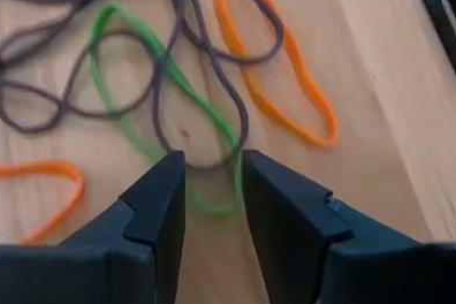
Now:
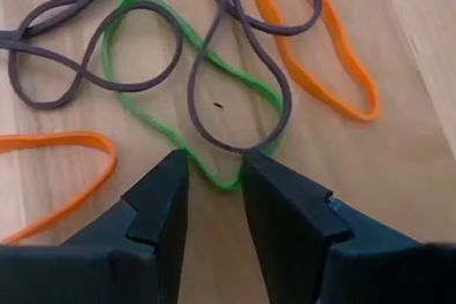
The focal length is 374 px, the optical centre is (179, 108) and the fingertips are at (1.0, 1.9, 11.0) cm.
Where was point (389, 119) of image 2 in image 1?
[348, 142]
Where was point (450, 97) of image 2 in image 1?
[406, 121]
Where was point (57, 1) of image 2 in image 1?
[27, 33]
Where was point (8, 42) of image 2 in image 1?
out of view
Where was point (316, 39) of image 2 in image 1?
[278, 68]
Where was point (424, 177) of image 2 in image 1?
[381, 198]
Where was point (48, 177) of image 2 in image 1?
[17, 206]
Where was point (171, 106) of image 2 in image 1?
[139, 135]
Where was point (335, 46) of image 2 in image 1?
[297, 74]
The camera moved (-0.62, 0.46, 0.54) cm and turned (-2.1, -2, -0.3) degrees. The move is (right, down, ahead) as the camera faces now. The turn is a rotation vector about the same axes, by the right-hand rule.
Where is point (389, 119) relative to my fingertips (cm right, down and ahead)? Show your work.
In image 1: (348, 142)
Lens distortion: small
Without the rotation = (348, 142) rotated by (2.1, 2, 0.3) degrees = (363, 130)
Shift in x = 363 − 389 = -26 px
Pixels from centre = 363 − 179 = 184 px
Depth = (focal length × move right − pixels from centre × move ahead) / shift = (374 × (-0.62) − 184 × 0.54) / (-26) = (-231.88 − 99.36) / (-26) = -331.24 / (-26) = 12.7 cm
Right of the camera = (x − centre x) × depth / focal length = (389 − 179) × 12.7 / 374 = 7.1 cm
Down from the camera = (y − centre y) × depth / focal length = (119 − 108) × 12.7 / 374 = 0.4 cm
From the fingertips = (right, down, depth) − fingertips = (7.1, 0.4, 12.7) − (1.0, 1.9, 11.0) = (6.1, -1.5, 1.7) cm
Between the fingers? no
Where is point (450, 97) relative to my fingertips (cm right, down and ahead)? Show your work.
In image 1: (406, 121)
Lens distortion: small
Without the rotation = (406, 121) rotated by (2.1, 2, 0.3) degrees = (424, 109)
Shift in x = 424 − 450 = -26 px
Pixels from centre = 424 − 179 = 245 px
Depth = (focal length × move right − pixels from centre × move ahead) / shift = (374 × (-0.62) − 245 × 0.54) / (-26) = (-231.88 − 132.3) / (-26) = -364.18 / (-26) = 14.0 cm
Right of the camera ≈ 10.3 cm
Down from the camera ≈ -0.4 cm
From the fingertips = (right, down, depth) − fingertips = (10.3, -0.4, 14.0) − (1.0, 1.9, 11.0) = (9.3, -2.3, 3.0) cm
Between the fingers? no
